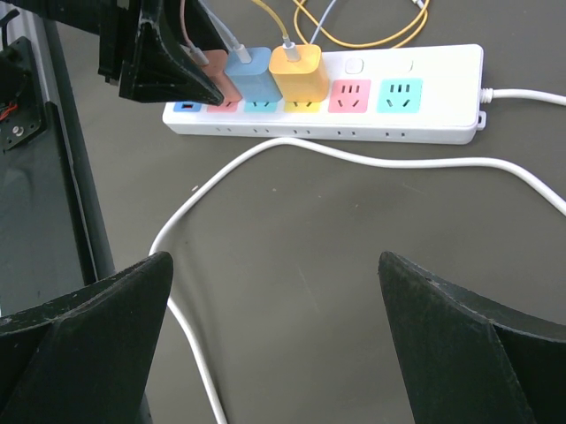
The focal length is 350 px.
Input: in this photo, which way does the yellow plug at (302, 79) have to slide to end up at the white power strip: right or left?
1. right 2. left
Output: 1.
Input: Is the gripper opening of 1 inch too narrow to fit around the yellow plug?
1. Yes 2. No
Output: 1.
